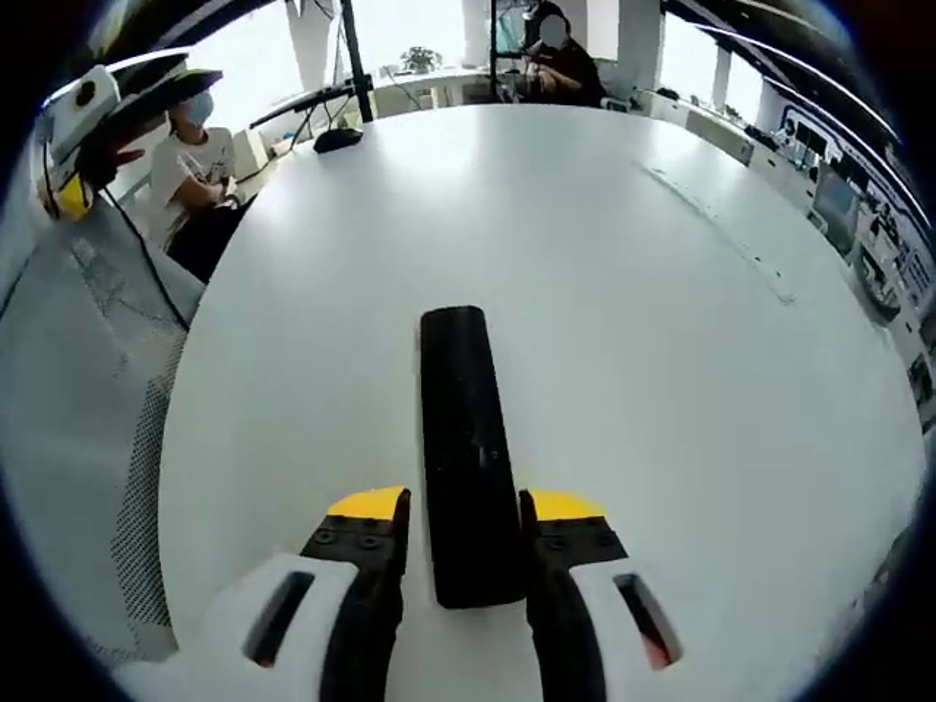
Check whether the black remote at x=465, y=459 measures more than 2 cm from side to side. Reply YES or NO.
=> YES.
